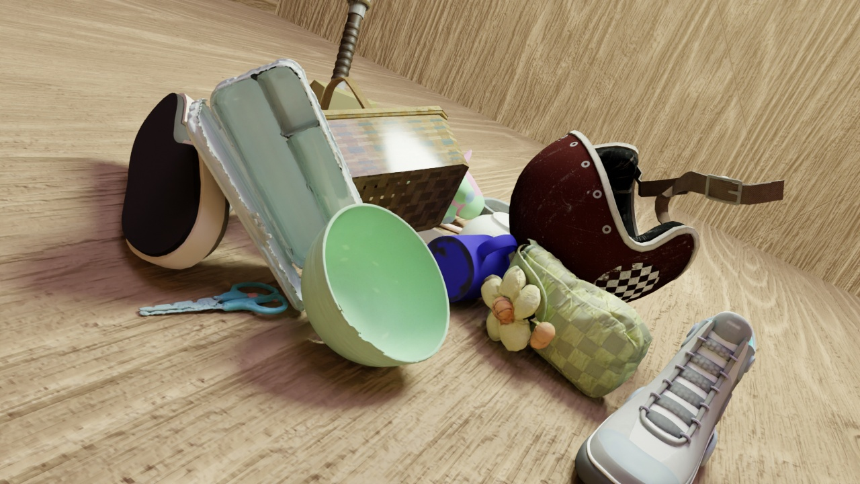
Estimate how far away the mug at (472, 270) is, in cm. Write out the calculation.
Opposite edges: (427, 245), (517, 245)
Real size ≈ 10.9 cm
Size in pixels = 517 − 427 = 90 px
Focal length ≈ 620 px
Depth = focal length × real size ÷ size in pixels = 620 × 10.9 ÷ 90 = 75.1 cm
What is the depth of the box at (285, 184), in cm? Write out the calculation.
Opposite edges: (187, 111), (303, 306)
Real size ≈ 21.1 cm
Size in pixels = √((303 − 187)² + (306 − 111)²) = 227 px
Depth = focal length × real size ÷ size in pixels = 620 × 21.1 ÷ 227 = 57.6 cm
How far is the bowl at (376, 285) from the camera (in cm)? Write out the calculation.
Opposite edges: (375, 204), (375, 367)
Real size ≈ 14.6 cm
Size in pixels = 367 − 204 = 163 px
Depth = focal length × real size ÷ size in pixels = 620 × 14.6 ÷ 163 = 55.5 cm
